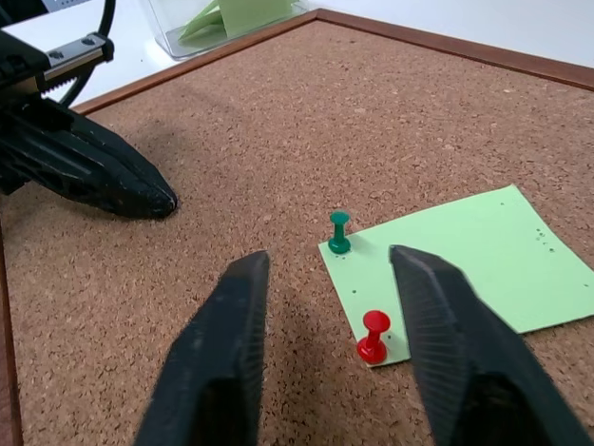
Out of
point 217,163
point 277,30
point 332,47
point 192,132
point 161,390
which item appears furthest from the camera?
point 277,30

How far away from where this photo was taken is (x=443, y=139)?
0.168 m

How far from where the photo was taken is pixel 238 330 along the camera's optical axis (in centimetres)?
6.4

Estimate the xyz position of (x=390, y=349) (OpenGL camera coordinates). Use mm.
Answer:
(26, -35, -103)

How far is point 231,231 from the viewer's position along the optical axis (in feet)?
0.482

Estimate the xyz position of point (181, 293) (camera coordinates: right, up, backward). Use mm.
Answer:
(-40, -24, -129)

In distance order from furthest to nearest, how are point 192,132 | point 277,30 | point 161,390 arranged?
point 277,30, point 192,132, point 161,390

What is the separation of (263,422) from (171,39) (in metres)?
0.338

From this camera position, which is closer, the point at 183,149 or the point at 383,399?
the point at 383,399

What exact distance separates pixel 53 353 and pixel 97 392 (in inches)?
0.97

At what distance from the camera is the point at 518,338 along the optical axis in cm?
6.5

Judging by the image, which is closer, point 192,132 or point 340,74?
point 192,132

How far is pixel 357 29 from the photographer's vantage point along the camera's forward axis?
28.5 centimetres

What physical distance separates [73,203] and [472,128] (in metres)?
0.190

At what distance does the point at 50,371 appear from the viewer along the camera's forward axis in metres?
0.115

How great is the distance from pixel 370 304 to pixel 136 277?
8.5cm

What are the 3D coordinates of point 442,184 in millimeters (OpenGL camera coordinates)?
(57, 15, -147)

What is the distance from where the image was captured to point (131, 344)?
117mm

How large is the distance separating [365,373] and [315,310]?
2.4 cm

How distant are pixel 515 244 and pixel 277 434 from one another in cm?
9.3

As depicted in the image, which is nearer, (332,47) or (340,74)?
(340,74)

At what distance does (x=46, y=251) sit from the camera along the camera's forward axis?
0.509 ft

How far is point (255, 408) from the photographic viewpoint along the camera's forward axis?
2.55 inches
